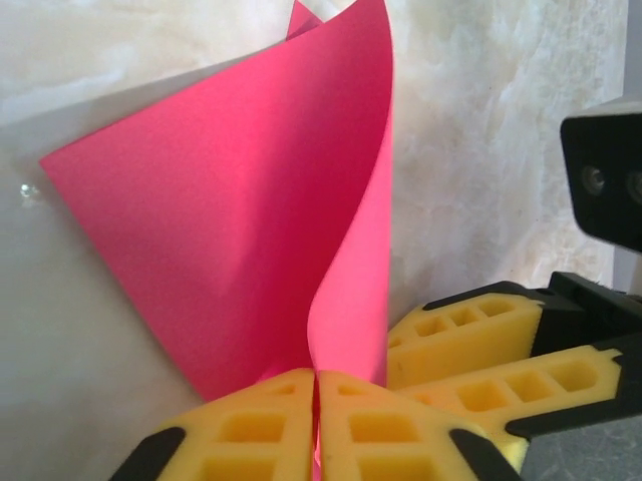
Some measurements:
The forward offset of the paper at (233, 202) from the gripper's fingertips along the gripper's pointing direction is 1.4 cm.
Lining up the fingers on the paper at (233, 202) means moving them 1.9 cm left and 4.1 cm up.
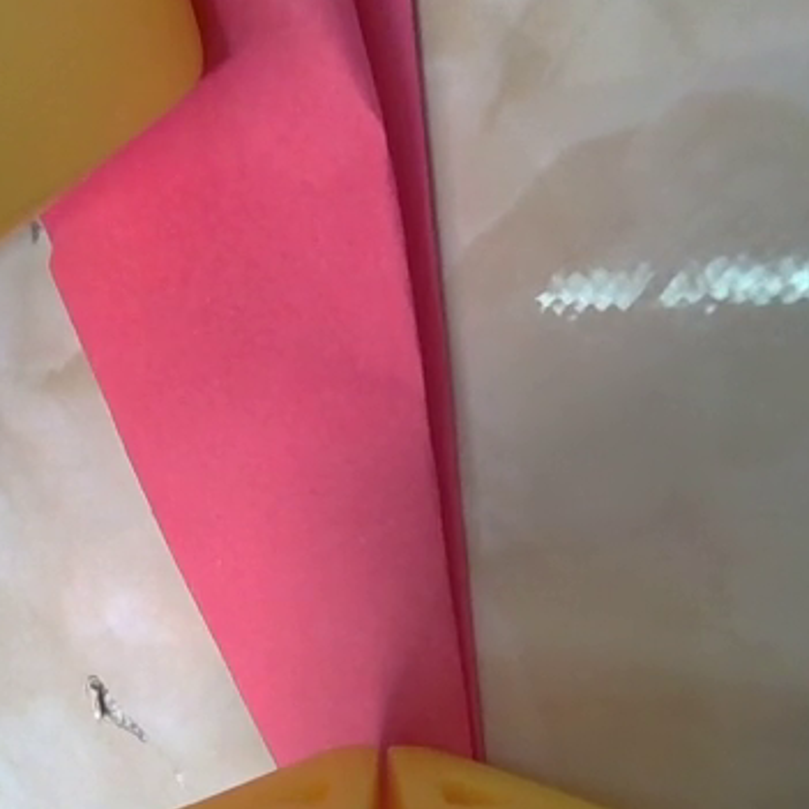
The forward offset of the pink sheet at (245, 263) from the gripper's fingertips along the gripper's pointing direction is 1.9 cm.
Lining up the fingers on the pink sheet at (245, 263) means moving them 1.5 cm left and 5.0 cm up.
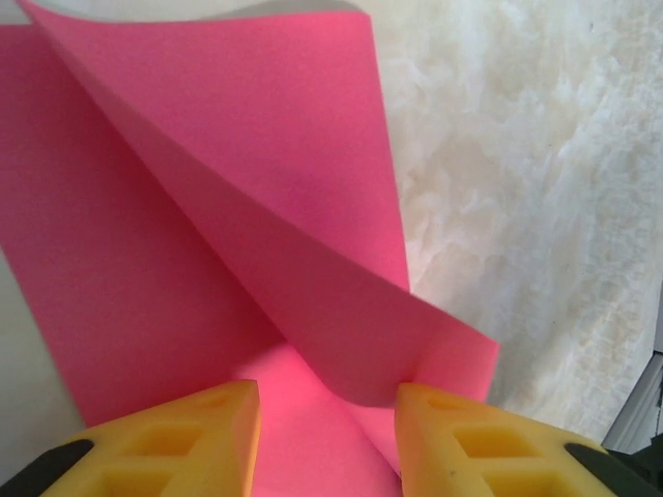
The forward offset of the pink sheet at (224, 247) from the gripper's fingertips along the gripper's pointing direction is 0.9 cm.
Lining up the fingers on the pink sheet at (224, 247) means moving them 2.2 cm left and 3.5 cm up.
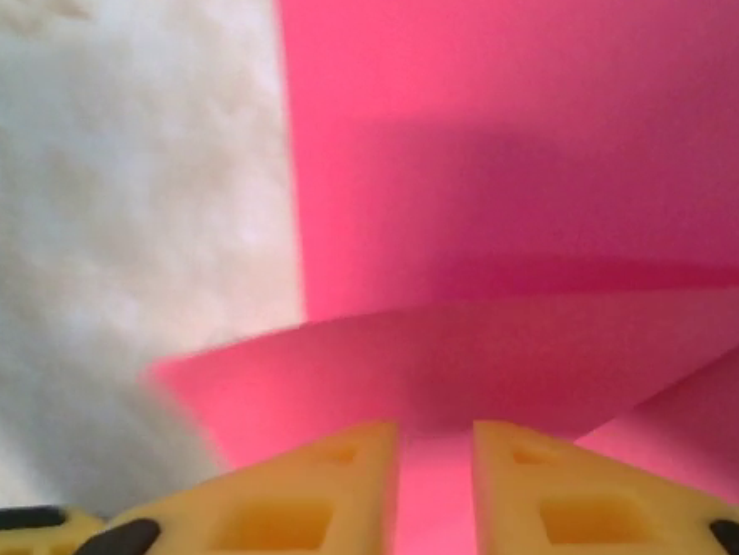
The forward offset of the paper at (587, 20) from the gripper's fingertips along the gripper's pointing direction is 2.5 cm.
Lining up the fingers on the paper at (587, 20) means moving them 2.1 cm right and 5.5 cm up.
